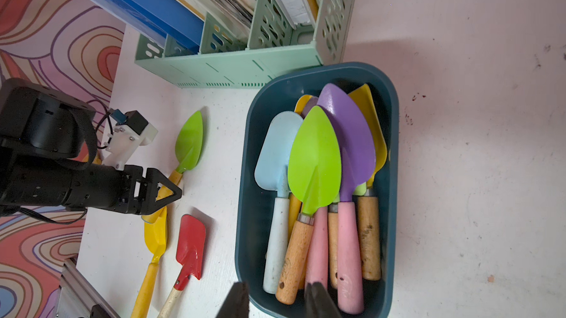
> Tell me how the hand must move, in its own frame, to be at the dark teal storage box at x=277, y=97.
0.7cm to the left, 4.7cm up and 21.8cm forward.
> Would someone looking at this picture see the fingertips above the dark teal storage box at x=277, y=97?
No.
